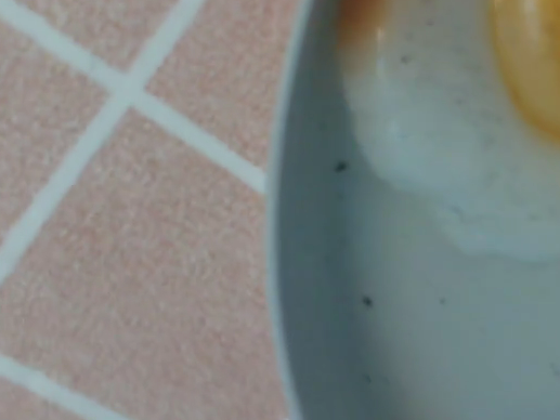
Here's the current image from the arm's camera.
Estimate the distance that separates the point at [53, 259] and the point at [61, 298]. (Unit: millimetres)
5 mm
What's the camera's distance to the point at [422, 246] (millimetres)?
118 mm
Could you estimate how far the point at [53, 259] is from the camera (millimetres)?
116 mm
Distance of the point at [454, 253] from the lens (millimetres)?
118 mm
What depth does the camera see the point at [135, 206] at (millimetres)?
116 mm
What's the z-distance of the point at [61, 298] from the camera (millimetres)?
118 mm
